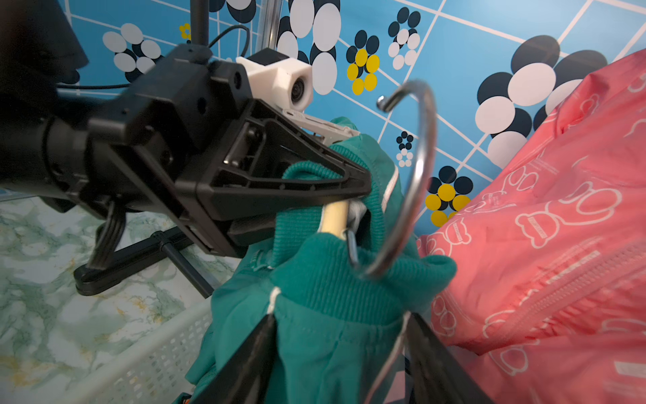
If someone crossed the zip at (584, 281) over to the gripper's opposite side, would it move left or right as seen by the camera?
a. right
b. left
b
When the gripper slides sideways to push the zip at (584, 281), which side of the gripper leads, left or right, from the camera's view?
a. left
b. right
b
